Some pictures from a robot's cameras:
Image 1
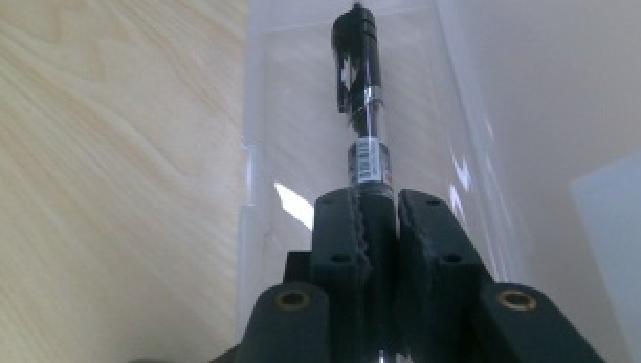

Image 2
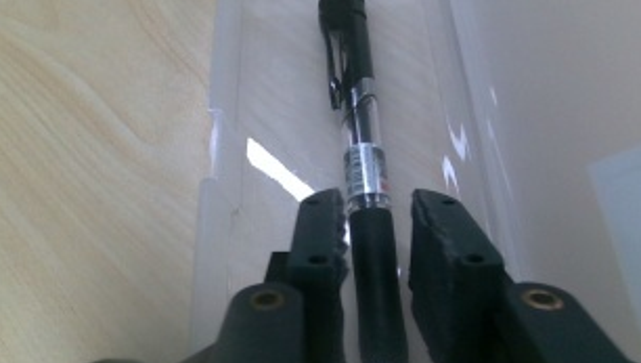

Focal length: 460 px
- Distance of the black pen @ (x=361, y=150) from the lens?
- 111 millimeters.
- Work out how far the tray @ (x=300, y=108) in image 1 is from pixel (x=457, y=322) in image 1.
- 122 millimeters.
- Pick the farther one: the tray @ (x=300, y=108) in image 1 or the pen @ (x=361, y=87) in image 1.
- The tray.
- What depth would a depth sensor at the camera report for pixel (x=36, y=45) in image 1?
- 226 millimeters.
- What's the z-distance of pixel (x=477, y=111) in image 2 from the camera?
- 142 millimeters.
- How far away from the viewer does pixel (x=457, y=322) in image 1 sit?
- 75 millimeters.
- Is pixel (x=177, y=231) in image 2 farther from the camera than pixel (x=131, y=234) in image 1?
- Nope.
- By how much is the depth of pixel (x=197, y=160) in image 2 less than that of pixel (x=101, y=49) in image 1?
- 71 millimeters.
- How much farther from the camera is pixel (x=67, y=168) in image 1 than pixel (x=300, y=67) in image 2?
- 25 millimeters.
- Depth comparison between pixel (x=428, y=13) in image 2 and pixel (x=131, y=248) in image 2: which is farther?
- Pixel (x=428, y=13) in image 2.
